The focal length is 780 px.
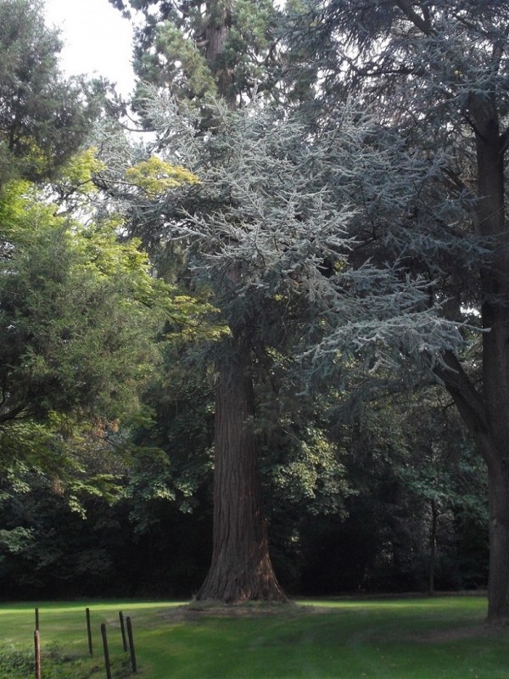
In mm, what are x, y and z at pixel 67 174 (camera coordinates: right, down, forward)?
(-3339, -2945, 13953)

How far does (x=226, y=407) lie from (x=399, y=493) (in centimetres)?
1142

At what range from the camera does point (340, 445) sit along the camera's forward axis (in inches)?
861

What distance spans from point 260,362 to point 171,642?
19.5ft

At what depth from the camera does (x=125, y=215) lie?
1608 cm

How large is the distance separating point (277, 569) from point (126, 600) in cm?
544

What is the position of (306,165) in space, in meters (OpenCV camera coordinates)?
(0.89, -2.98, 13.35)

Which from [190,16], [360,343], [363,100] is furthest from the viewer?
[190,16]

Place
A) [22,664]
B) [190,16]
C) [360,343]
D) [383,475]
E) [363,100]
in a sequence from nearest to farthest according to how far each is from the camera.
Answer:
[360,343] < [22,664] < [363,100] < [190,16] < [383,475]

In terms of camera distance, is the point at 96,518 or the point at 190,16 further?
the point at 96,518

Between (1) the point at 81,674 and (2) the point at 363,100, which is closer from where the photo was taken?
(1) the point at 81,674

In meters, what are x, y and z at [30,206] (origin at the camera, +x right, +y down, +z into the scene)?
(-3.71, -2.20, 12.97)

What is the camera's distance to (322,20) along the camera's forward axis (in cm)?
1549

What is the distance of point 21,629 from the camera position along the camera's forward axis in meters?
17.9

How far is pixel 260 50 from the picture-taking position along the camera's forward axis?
66.5 ft

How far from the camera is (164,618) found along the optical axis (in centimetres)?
1734

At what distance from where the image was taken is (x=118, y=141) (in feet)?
56.9

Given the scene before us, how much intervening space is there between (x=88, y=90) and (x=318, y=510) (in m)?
14.6

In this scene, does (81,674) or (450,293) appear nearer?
(81,674)

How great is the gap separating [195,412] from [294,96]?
994 centimetres

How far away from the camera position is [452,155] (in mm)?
15273

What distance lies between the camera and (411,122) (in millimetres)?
15453

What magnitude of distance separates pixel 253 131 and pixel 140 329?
4.87m
